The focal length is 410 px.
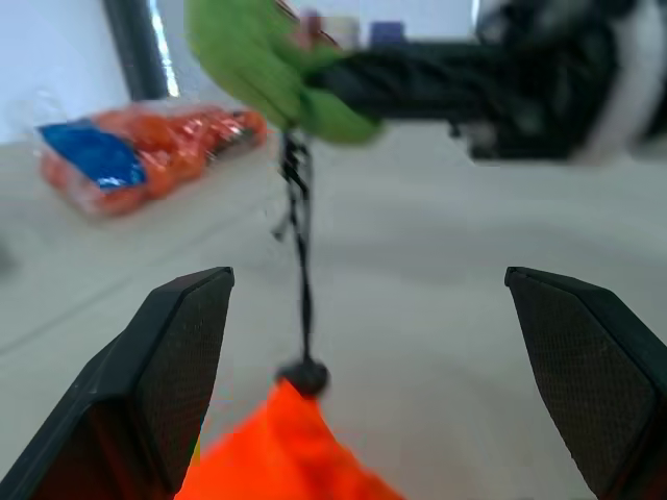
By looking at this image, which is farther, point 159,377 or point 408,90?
point 408,90

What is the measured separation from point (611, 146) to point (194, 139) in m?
0.37

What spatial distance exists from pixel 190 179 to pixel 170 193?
0.03 m

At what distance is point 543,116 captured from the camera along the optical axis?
0.15 metres

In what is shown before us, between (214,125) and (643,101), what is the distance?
0.40 meters

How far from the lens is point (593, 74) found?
138 mm

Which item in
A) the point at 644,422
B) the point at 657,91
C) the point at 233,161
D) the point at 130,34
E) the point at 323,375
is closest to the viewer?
the point at 644,422

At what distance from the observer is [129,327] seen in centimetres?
6.7

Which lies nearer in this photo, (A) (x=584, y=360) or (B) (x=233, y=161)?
(A) (x=584, y=360)

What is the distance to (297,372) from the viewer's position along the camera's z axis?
0.21 metres

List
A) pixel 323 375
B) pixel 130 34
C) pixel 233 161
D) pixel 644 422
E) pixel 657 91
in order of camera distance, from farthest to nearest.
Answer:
pixel 130 34 > pixel 233 161 > pixel 323 375 > pixel 657 91 > pixel 644 422

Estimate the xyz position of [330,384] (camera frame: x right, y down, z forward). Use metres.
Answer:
(-0.001, 0.068, 0.210)

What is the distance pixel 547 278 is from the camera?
3.43 inches

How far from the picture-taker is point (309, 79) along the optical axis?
150 millimetres

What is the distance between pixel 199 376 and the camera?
0.08 m

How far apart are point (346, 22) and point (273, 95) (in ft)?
1.96

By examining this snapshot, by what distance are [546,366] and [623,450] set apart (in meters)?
0.02

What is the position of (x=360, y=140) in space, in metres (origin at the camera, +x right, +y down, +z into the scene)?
(0.011, -0.044, 0.160)

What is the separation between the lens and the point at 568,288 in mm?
79

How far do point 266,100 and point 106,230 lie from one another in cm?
26.6

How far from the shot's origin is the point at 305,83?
0.15m

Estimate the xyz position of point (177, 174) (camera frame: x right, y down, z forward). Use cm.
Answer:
(-14.8, -7.5, 39.3)

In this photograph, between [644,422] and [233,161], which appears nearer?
[644,422]
